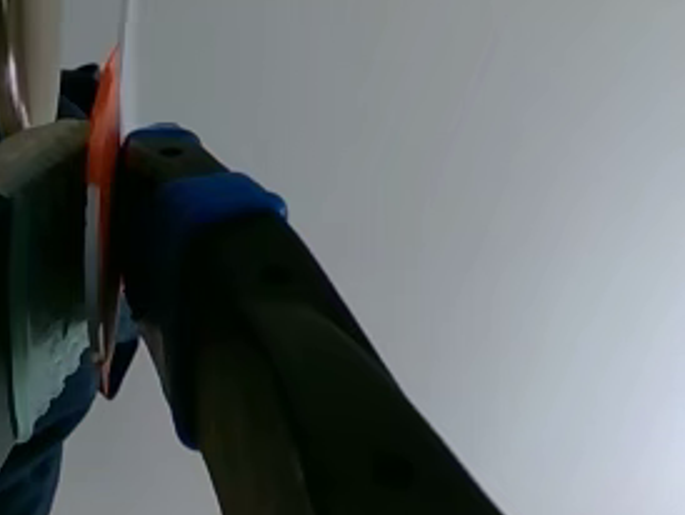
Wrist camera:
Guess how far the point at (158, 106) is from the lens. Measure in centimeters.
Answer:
About 107.8 cm
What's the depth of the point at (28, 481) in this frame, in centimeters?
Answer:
About 64.6 cm
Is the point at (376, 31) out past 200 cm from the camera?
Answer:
No
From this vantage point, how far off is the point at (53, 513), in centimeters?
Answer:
About 155.9 cm
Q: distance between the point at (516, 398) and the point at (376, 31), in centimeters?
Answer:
About 66.6 cm
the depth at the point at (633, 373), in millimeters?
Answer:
About 1488 mm
